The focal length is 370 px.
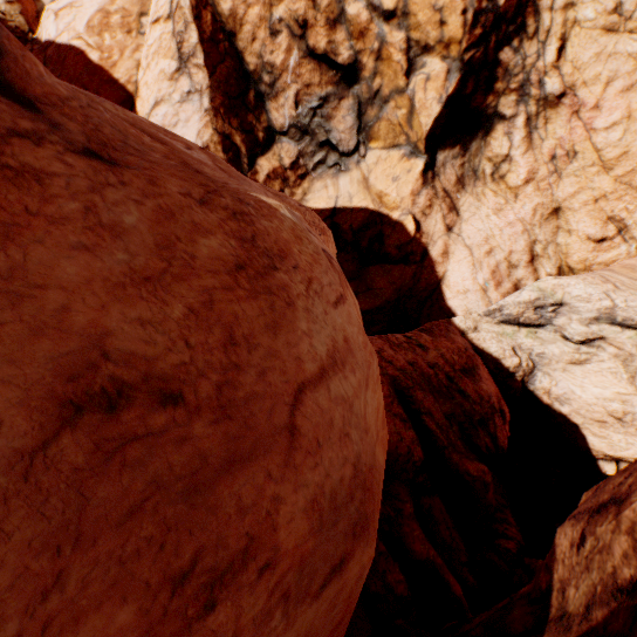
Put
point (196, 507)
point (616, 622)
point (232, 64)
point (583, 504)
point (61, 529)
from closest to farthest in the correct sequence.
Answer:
1. point (61, 529)
2. point (196, 507)
3. point (616, 622)
4. point (583, 504)
5. point (232, 64)

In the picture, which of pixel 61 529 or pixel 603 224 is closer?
pixel 61 529

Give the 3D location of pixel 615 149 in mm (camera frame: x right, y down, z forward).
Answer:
(11593, -6677, 15031)

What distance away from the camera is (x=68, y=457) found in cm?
143

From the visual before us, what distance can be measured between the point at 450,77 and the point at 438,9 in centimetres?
220

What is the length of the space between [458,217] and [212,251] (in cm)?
1597

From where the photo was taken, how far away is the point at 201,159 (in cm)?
508

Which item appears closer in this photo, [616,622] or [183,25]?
[616,622]

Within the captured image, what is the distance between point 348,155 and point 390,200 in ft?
12.0

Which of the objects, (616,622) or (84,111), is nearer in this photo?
(84,111)

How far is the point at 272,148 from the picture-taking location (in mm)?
17449

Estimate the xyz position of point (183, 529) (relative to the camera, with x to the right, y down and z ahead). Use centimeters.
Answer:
(-59, 92, 165)

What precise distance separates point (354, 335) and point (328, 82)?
16110 millimetres

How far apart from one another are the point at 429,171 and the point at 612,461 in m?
13.1

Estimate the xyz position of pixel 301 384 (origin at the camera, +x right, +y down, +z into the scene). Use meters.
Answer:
(-0.13, 0.46, 2.64)

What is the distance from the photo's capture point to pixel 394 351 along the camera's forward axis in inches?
474

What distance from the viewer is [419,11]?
13.1 metres

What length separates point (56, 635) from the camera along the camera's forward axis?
4.47ft

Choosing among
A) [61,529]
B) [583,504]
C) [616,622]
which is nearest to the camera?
[61,529]

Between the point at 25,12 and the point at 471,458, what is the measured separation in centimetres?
4076

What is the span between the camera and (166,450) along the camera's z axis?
173 cm

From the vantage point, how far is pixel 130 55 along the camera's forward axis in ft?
55.4

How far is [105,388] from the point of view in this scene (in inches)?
64.9
